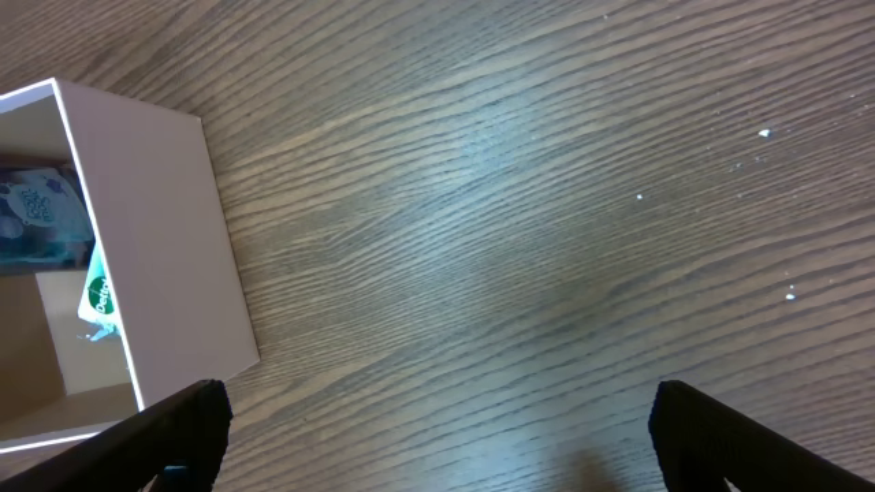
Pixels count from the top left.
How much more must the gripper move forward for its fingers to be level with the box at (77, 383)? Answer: 208 millimeters
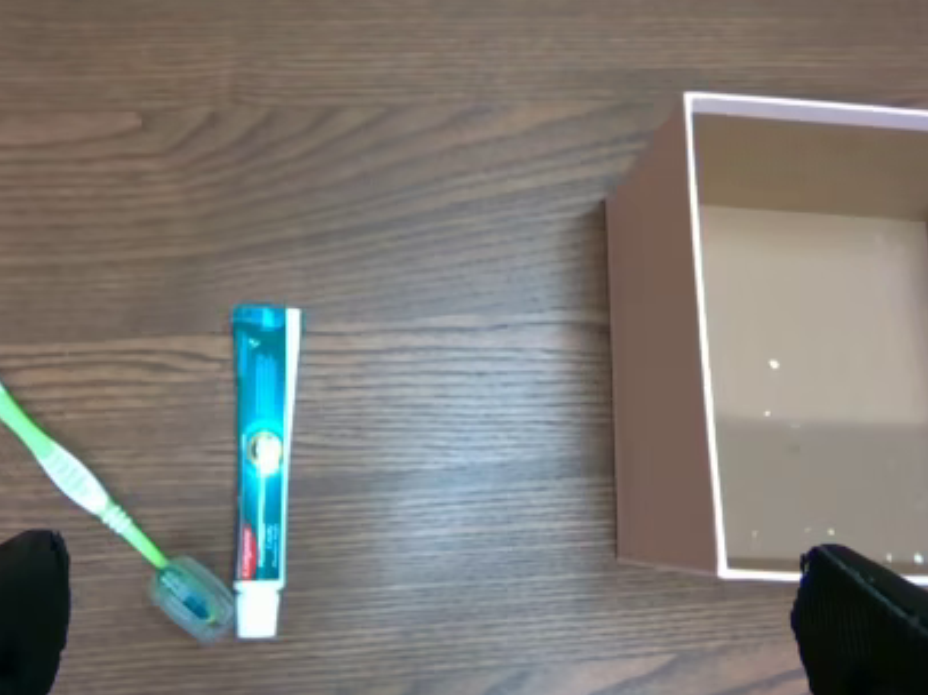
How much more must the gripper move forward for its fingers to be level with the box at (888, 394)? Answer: 251 millimeters
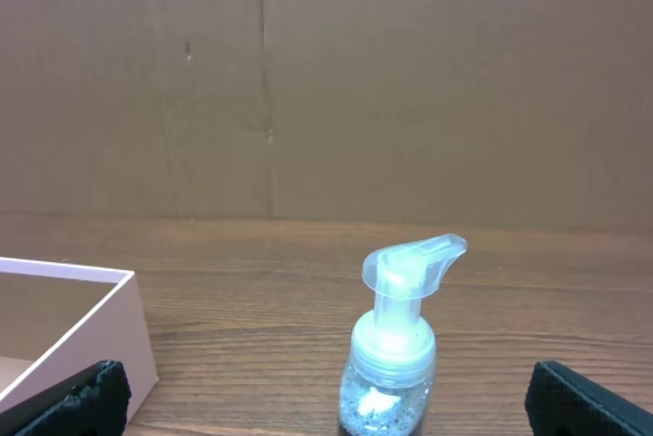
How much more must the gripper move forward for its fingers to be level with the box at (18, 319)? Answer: 210 millimeters
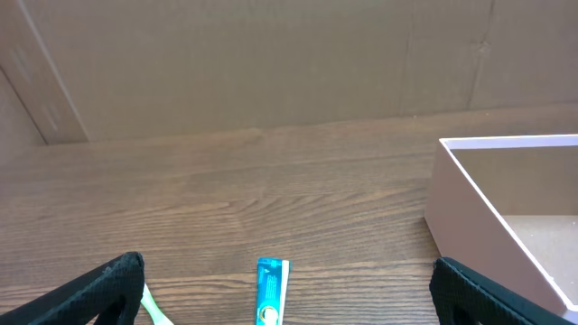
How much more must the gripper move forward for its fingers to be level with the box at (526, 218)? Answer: 199 millimeters
